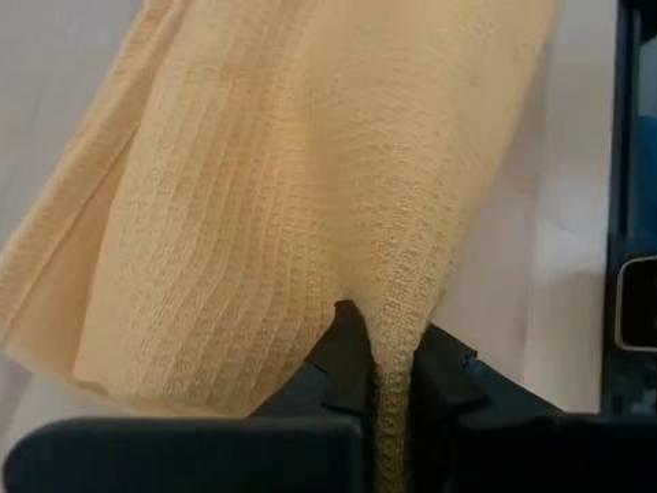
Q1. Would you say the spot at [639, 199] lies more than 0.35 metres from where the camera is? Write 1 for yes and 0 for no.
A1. 0

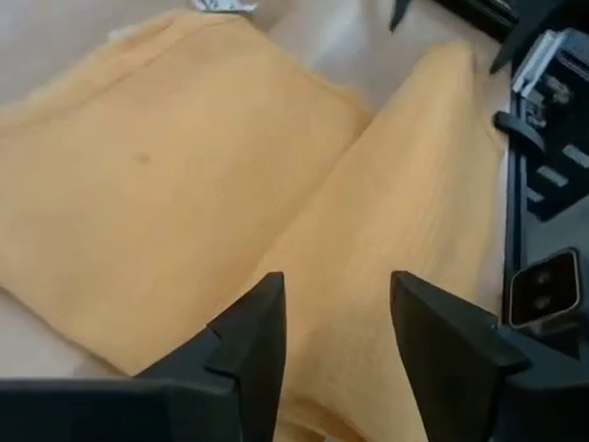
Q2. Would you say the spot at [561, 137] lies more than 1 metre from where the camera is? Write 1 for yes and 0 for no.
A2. 0

